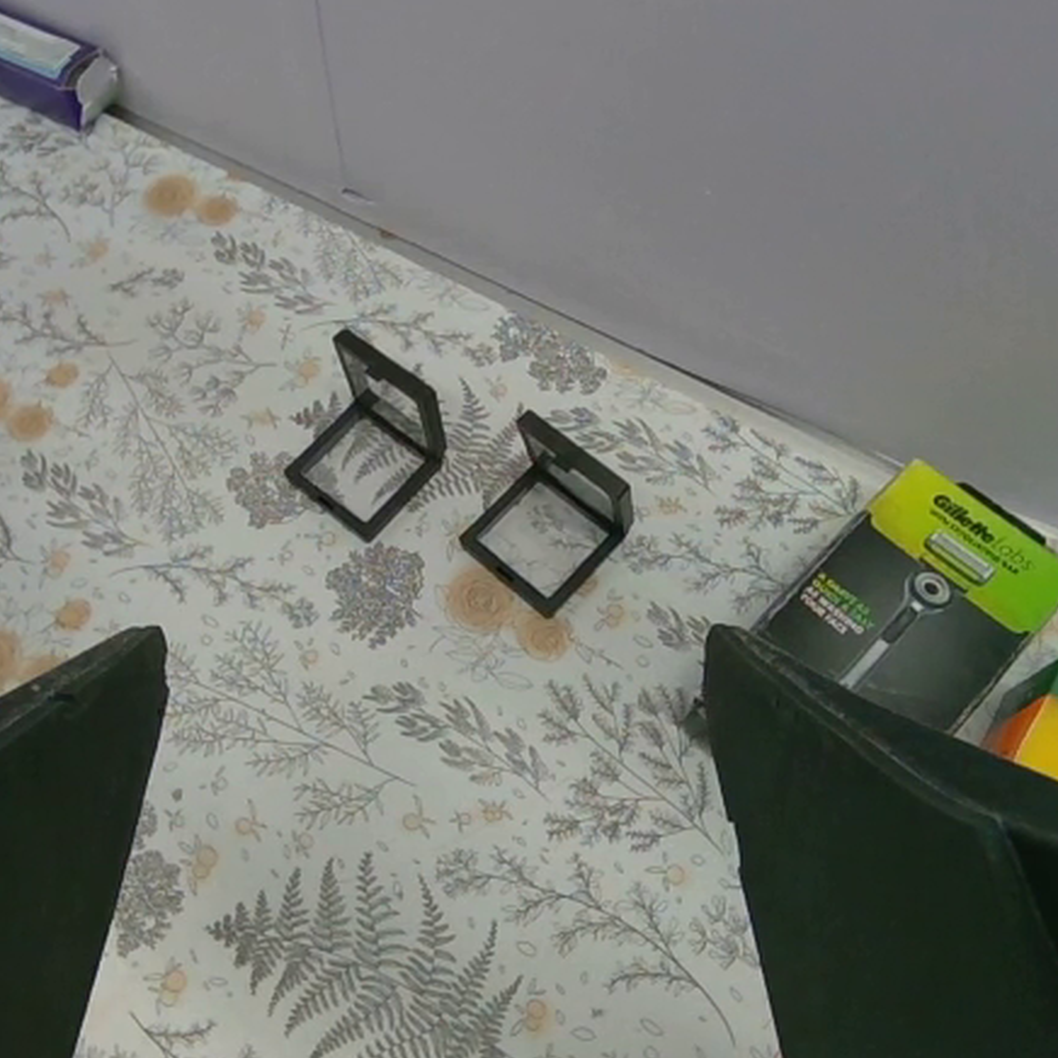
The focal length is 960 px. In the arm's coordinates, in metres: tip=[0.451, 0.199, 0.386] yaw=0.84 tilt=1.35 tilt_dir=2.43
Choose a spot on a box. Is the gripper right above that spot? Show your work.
Box: at (937, 586)
Where the gripper would land: (493, 899)
Error right in the image ≈ 0.212 m
Error up in the image ≈ 0.129 m
Image right, in the arm's axes = (cos(yaw), sin(yaw)) = (cos(0.84), sin(0.84)) = (0.667, 0.745)
Image up, in the arm's axes = (-sin(yaw), cos(yaw)) = (-0.745, 0.667)
Move = error right × image right + error up × image up = 0.212 × (0.667, 0.745) + 0.129 × (-0.745, 0.667) = (0.045, 0.244) m
Target = tip + move = (0.451, 0.199) + (0.045, 0.244) = (0.496, 0.443) m
Distance to move = √(0.045² + 0.244²) = 0.248 m
Lined up (within 0.02 m)? 0.248 ≥ 0.02, so no
